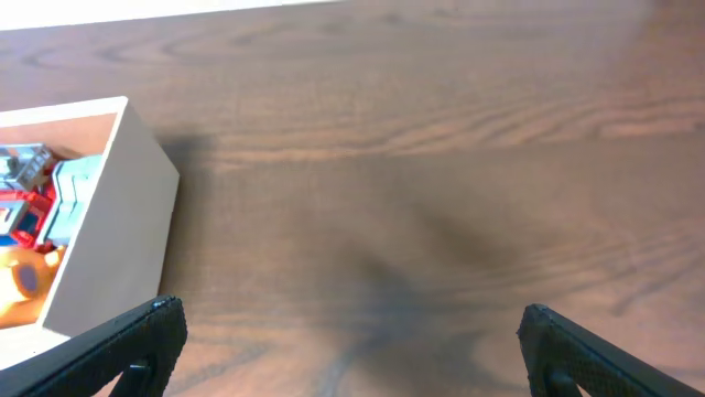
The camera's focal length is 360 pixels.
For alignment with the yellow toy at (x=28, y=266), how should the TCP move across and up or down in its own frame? left by 20.3 centimetres; down by 6.1 centimetres
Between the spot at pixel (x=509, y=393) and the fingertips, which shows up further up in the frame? the fingertips
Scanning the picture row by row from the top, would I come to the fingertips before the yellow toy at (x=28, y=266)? no
